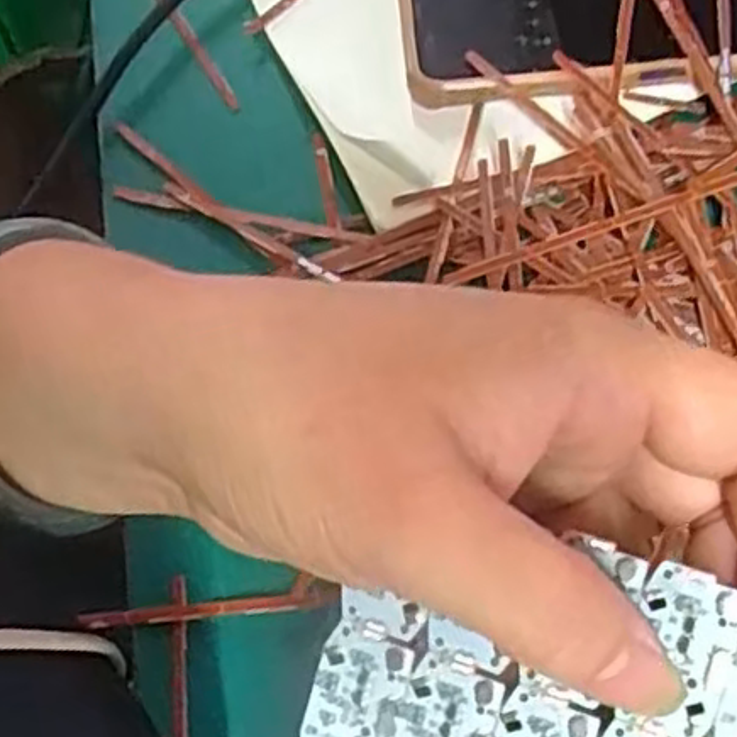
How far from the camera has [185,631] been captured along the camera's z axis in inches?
12.46

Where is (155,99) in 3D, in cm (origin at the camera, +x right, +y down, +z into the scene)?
(-8.1, -10.2, 39.7)

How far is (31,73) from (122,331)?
0.575 metres

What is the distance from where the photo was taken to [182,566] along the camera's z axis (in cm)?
32.7

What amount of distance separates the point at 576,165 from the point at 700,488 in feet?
0.613

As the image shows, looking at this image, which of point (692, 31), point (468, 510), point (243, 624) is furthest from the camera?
point (692, 31)

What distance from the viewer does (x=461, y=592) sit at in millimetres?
160

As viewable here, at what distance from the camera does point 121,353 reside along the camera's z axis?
0.617 ft

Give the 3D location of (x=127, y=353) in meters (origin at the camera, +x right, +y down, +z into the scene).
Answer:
(-0.043, -0.003, 0.187)

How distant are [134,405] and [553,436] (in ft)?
0.249

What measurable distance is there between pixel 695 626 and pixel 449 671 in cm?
4.6

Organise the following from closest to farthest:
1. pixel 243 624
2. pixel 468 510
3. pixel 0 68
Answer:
1. pixel 468 510
2. pixel 243 624
3. pixel 0 68

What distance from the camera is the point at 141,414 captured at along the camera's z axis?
188mm

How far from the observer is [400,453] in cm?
15.9

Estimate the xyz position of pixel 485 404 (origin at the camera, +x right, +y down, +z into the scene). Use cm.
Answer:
(2.0, 0.6, 17.1)

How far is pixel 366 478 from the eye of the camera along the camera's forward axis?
0.159m

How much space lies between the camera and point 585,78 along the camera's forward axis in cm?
37.0

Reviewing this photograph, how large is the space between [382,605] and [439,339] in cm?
5.6

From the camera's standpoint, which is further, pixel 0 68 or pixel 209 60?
pixel 0 68

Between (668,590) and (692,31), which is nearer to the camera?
(668,590)

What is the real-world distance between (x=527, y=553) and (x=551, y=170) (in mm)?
224

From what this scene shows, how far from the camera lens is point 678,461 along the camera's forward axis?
0.597 ft

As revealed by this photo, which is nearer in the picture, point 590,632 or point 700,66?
point 590,632
